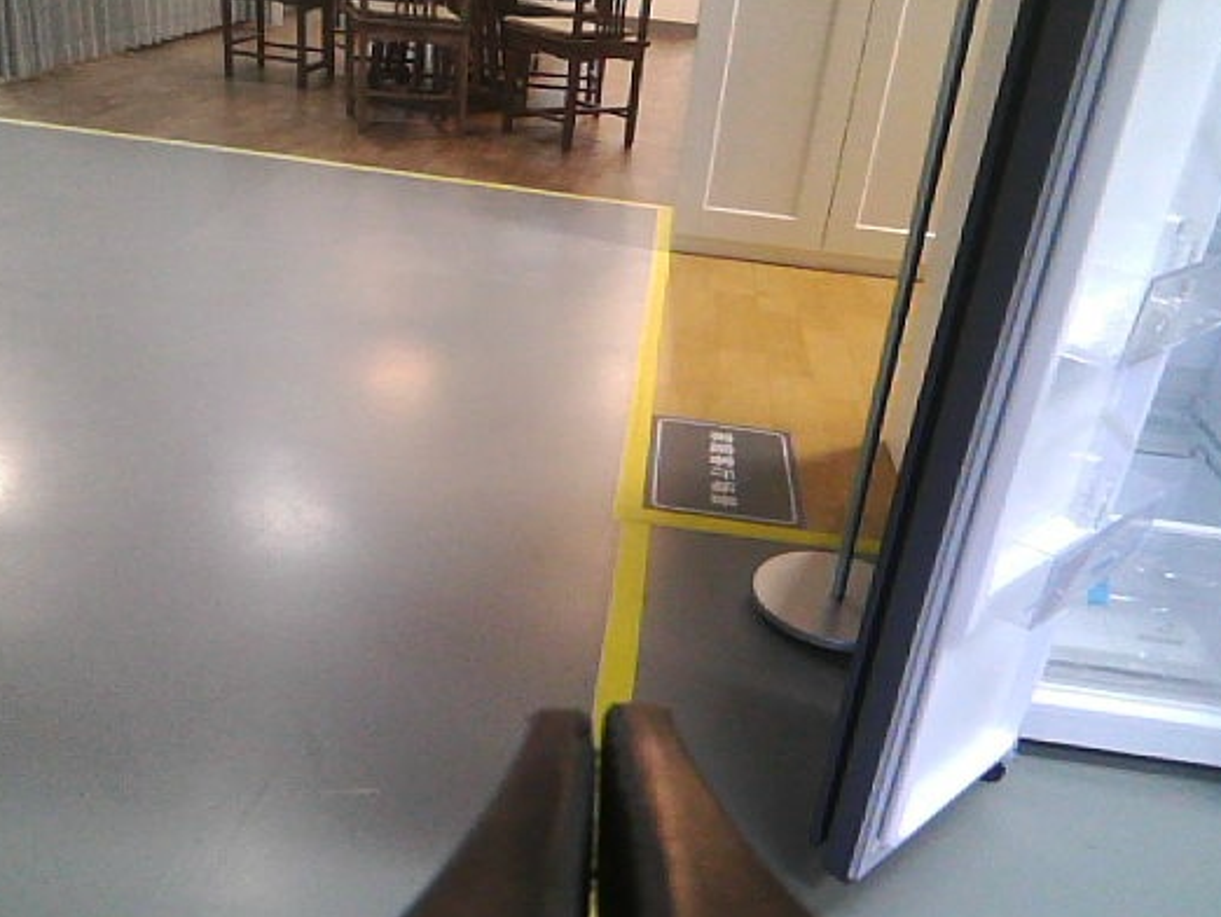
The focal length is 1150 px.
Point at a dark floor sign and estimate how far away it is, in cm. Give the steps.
Position in the image: (709, 469)
Endpoints: (652, 461), (793, 479)
Span in pixels = √((793 - 652)² + (479 - 461)²) = 142 px
Physical span ≈ 28.3 cm
Distance from the camera = focal length · physical span / span in pixels = 1150 · 28.3 / 142 = 229.2 cm
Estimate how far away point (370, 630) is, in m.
1.71
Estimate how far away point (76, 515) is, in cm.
192.5
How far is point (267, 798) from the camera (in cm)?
138.8
